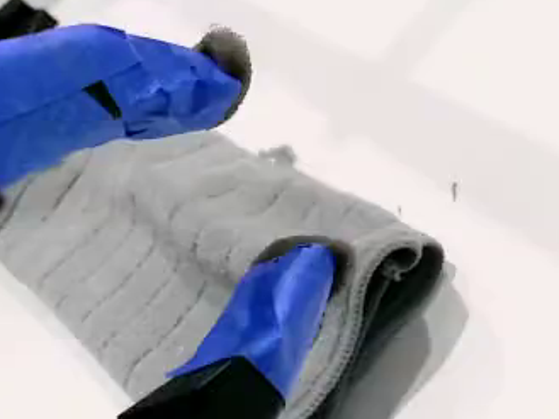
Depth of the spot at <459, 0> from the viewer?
~30.7 cm

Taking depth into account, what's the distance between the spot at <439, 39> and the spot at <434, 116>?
~4.2 cm

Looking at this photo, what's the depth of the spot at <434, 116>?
~27.8 cm

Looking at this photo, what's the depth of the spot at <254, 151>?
~34.2 cm

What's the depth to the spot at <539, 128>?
~24.1 cm

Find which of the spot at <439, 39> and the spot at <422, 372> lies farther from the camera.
The spot at <439, 39>

